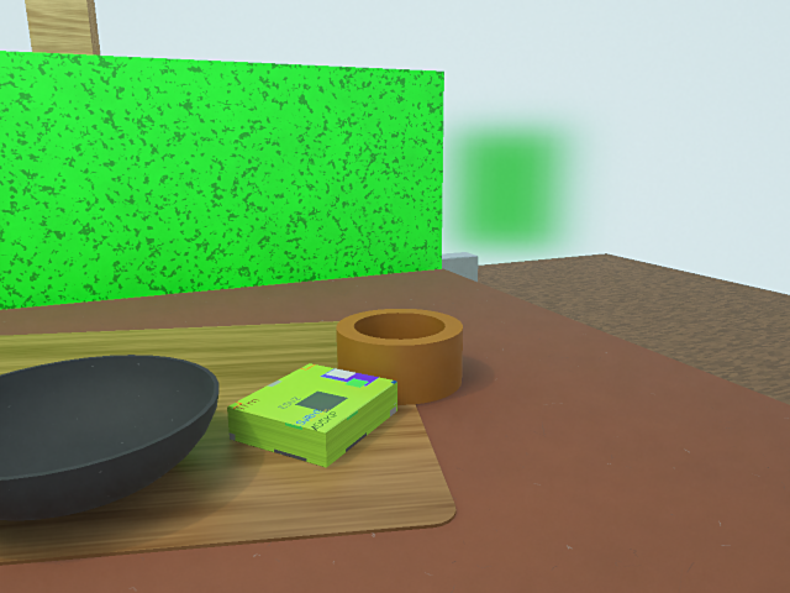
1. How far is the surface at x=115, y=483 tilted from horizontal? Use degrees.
61 deg
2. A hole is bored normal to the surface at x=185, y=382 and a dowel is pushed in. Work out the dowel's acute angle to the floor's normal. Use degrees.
65 deg
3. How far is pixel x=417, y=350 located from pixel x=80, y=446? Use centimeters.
23.7 centimeters
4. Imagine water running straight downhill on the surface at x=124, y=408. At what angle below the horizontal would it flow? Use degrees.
40 deg
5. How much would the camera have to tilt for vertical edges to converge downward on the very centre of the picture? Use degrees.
76 deg
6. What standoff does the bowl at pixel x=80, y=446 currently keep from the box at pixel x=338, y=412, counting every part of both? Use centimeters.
1.3 centimeters
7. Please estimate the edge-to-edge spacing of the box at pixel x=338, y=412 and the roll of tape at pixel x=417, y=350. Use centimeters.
0.5 centimeters
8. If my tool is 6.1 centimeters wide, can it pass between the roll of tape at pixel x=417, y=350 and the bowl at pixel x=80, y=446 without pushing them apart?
Yes
